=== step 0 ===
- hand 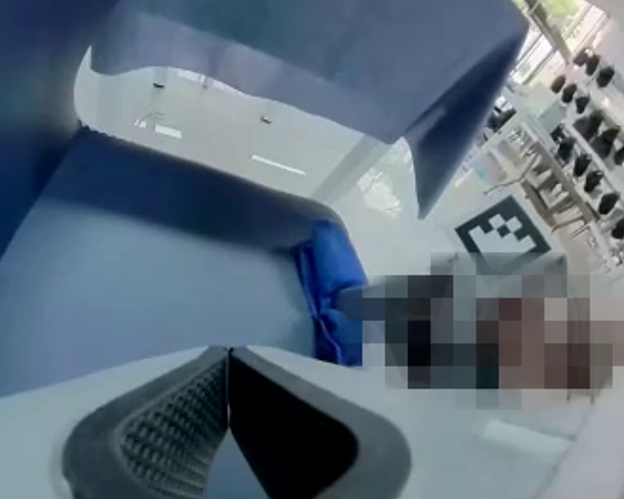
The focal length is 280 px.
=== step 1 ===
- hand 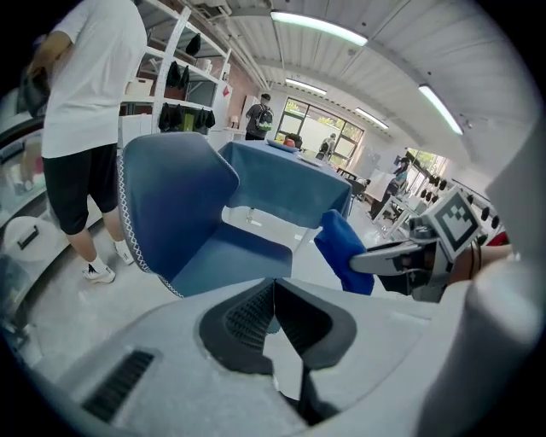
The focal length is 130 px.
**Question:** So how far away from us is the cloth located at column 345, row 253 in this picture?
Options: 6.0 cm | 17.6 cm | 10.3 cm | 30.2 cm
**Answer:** 17.6 cm

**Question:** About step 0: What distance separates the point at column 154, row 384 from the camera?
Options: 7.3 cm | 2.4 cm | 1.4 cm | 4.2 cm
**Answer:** 7.3 cm

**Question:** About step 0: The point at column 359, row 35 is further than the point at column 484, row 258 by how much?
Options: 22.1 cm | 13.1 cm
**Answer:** 13.1 cm

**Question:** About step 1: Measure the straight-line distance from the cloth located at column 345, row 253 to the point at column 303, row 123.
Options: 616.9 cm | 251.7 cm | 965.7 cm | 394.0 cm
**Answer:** 616.9 cm

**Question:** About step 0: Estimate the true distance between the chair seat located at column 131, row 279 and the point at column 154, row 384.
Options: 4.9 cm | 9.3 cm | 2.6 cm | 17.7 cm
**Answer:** 17.7 cm

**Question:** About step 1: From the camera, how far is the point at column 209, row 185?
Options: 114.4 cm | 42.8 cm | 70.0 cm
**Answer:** 42.8 cm

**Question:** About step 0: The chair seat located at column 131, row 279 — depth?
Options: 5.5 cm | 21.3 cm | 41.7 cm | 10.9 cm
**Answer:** 21.3 cm

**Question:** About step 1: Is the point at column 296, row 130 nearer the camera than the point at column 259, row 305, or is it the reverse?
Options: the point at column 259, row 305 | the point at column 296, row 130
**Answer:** the point at column 259, row 305

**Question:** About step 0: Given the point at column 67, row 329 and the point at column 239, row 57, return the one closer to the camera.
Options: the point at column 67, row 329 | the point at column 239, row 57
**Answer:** the point at column 67, row 329

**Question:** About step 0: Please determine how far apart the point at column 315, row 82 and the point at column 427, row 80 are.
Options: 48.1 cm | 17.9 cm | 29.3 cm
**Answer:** 17.9 cm

